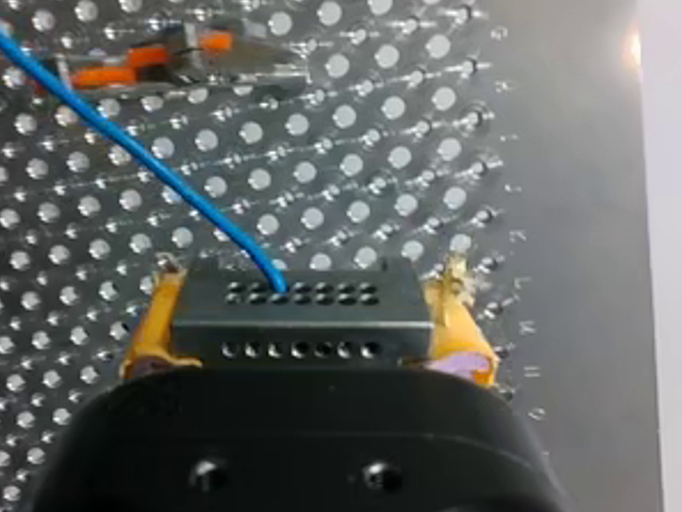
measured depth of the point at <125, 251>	31.0 cm.
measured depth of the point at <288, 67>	28.1 cm.
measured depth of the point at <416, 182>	28.9 cm.
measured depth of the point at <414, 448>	7.8 cm.
